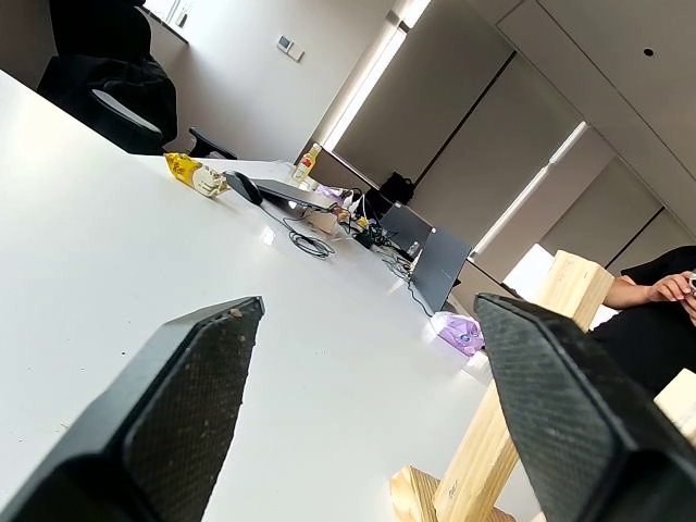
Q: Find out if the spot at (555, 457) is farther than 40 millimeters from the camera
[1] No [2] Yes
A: 2
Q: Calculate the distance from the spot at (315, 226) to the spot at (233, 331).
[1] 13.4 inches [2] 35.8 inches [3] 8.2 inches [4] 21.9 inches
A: 2
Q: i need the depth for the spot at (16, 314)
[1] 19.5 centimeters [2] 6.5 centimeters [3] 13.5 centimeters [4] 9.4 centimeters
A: 1
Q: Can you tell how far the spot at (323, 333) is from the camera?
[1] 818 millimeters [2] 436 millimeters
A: 2
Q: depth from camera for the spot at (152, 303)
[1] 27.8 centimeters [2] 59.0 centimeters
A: 1
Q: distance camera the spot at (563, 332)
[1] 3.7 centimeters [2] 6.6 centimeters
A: 2
